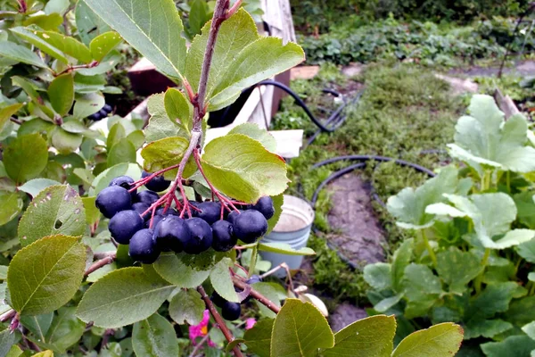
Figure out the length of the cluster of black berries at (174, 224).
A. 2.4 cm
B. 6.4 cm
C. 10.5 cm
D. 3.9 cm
B
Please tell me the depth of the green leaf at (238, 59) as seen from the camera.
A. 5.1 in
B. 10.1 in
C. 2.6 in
B
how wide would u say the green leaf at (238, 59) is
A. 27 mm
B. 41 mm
A
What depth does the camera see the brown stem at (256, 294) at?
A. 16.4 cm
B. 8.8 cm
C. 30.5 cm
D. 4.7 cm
C
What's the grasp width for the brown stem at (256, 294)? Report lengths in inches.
0.1 in.
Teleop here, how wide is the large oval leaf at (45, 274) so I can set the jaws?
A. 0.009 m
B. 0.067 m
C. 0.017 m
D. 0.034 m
D
